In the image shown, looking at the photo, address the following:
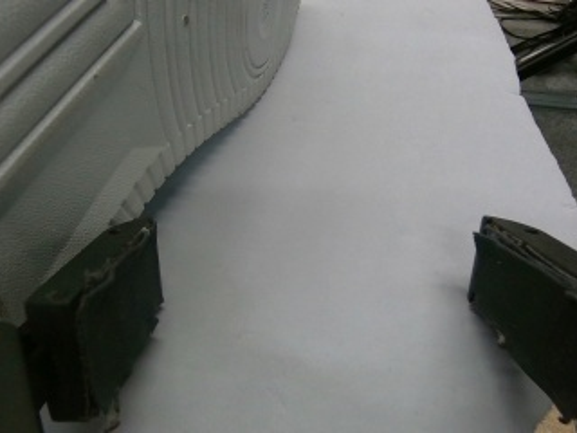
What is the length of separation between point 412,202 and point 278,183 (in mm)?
43

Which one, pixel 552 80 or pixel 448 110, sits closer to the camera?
pixel 448 110

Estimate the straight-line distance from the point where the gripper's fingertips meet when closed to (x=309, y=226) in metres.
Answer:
0.007

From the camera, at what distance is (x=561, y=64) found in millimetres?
1295

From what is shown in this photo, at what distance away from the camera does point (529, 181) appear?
13.0 centimetres

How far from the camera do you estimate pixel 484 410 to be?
0.09 metres

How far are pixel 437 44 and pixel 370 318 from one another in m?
0.14

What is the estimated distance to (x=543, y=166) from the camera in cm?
13.4

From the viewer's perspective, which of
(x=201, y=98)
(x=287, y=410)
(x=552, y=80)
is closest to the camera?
(x=287, y=410)

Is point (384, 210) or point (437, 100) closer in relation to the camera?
point (384, 210)

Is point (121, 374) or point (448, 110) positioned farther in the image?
point (448, 110)

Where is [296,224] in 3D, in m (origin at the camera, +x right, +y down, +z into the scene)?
(0.002, 0.002, 0.119)

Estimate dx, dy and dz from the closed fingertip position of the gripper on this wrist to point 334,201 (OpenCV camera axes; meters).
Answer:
(0.008, -0.011, 0.012)

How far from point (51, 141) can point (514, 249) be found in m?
0.09

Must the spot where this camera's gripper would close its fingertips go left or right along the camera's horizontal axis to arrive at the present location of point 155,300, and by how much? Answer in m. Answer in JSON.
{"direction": "left", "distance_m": 0.035}

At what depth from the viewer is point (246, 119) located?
14.9cm

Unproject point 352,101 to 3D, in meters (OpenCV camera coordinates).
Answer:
(0.026, -0.046, 0.157)

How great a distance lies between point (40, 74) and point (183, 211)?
0.209ft

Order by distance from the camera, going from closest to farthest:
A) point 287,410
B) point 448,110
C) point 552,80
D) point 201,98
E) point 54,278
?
point 54,278
point 287,410
point 201,98
point 448,110
point 552,80

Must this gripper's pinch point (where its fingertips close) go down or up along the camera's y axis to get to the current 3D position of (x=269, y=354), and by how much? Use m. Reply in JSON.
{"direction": "down", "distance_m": 0.027}

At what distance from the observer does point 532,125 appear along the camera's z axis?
5.79 inches

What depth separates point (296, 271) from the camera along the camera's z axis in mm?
109

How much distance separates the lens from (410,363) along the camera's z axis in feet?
0.31

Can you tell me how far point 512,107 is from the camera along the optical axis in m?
0.15

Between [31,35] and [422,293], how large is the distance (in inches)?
3.99

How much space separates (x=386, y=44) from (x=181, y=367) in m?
0.16

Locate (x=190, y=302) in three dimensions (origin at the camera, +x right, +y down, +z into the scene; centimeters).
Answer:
(-2.6, 2.3, 10.4)
